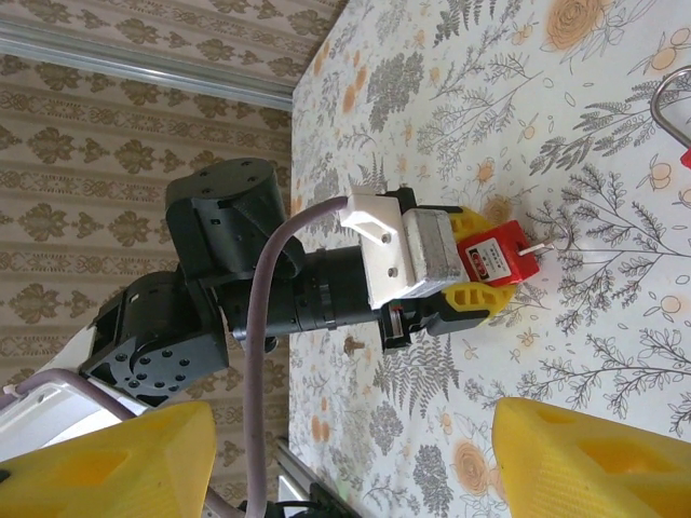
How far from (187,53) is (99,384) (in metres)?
0.737

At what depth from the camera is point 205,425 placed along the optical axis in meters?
0.088

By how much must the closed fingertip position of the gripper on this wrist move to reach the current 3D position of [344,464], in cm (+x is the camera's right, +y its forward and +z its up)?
(-0.6, 45.8, -23.5)

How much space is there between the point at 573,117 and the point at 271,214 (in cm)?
20.2

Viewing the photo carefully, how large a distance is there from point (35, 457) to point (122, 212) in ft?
2.680

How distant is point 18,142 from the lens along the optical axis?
729 millimetres

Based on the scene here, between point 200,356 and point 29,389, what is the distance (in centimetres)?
12.4

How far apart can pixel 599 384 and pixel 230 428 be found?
0.728 m

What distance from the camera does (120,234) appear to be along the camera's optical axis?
778mm

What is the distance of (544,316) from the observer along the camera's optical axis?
0.924 feet

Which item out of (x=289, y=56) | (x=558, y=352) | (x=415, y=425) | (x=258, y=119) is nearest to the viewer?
(x=558, y=352)

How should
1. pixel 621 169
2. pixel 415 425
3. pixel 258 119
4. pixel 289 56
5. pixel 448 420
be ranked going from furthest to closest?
1. pixel 258 119
2. pixel 289 56
3. pixel 415 425
4. pixel 448 420
5. pixel 621 169

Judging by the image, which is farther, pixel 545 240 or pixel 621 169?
pixel 545 240

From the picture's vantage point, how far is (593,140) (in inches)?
10.05

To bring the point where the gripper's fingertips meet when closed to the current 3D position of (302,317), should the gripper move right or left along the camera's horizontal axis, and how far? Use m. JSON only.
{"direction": "left", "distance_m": 0.032}

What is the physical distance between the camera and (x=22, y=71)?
746mm

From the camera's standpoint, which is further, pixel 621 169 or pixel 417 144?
pixel 417 144

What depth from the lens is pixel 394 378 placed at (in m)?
0.451

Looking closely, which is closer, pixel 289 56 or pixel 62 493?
pixel 62 493

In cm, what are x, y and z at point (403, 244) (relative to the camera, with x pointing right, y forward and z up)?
(2.9, 22.3, 0.8)

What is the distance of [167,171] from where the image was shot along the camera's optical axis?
827 mm

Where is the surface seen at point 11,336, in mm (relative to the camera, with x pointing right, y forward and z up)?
(-559, 690, -128)

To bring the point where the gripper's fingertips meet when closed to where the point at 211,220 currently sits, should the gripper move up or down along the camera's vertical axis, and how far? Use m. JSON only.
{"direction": "up", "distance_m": 0.057}

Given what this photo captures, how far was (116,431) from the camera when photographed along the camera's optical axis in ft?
0.249

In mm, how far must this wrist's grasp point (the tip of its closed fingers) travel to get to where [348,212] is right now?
149

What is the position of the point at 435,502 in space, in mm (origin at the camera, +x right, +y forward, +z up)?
(78, 377, -220)

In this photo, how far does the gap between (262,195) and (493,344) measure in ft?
0.677
